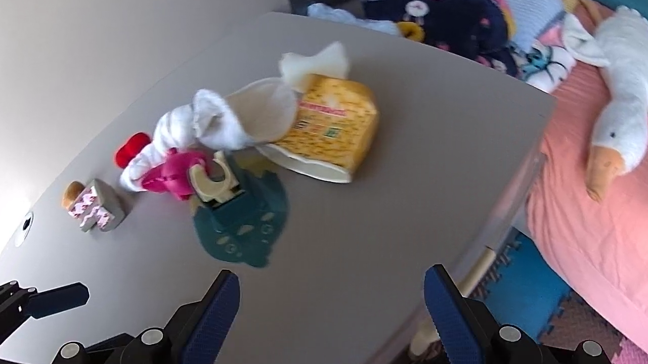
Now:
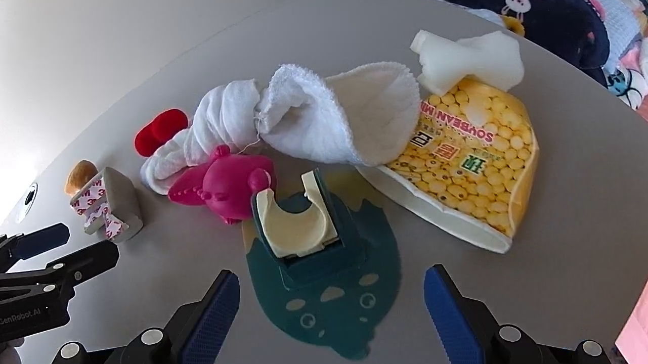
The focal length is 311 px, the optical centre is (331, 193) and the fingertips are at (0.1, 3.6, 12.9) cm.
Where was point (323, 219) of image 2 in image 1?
[228, 175]
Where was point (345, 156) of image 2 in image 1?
[246, 142]
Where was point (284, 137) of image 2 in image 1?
[212, 138]
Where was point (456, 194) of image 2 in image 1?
[315, 151]
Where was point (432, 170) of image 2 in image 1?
[303, 141]
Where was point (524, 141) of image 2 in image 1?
[365, 110]
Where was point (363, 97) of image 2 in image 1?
[256, 104]
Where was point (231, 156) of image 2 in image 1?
[178, 153]
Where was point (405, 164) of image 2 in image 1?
[286, 140]
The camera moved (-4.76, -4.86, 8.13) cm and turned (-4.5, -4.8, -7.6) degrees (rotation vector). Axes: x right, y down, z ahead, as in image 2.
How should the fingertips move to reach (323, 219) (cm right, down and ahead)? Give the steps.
Match in image 1: (228, 175)
Lens distortion: small
Corrected for the turn = (228, 175) rotated by (4.5, 4.8, 7.6) degrees = (260, 139)
Shift in y = 139 - 219 = -80 px
Pixels from centre = 139 - 193 = -54 px
Depth = (focal length * move down - pixels from centre * move ahead) / shift = (311 * (-4.86) - (-54) * 8.13) / (-80) = (-1511.46 - (-439.02)) / (-80) = -1072.44 / (-80) = 13.4 cm
Right of the camera = (x - centre x) * depth / focal length = (323 - 331) * 13.4 / 311 = -0.3 cm
Down from the camera = (y - centre y) * depth / focal length = (219 - 193) * 13.4 / 311 = 1.1 cm
Offset = (right, down, depth) - fingertips = (-0.3, 1.1, 13.4) - (0.1, 3.6, 12.9) = (-0.4, -2.5, 0.5) cm
Between the fingers? no
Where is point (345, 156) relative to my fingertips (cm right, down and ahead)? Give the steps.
Match in image 1: (246, 142)
Lens distortion: too large to triangulate
Estimated depth ≈ 14.4 cm
Right of the camera = (x - centre x) * depth / focal length = (345 - 331) * 14.4 / 311 = 0.6 cm
Down from the camera = (y - centre y) * depth / focal length = (156 - 193) * 14.4 / 311 = -1.7 cm
Offset = (right, down, depth) - fingertips = (0.6, -1.7, 14.4) - (0.1, 3.6, 12.9) = (0.5, -5.3, 1.5) cm
Between the fingers? no
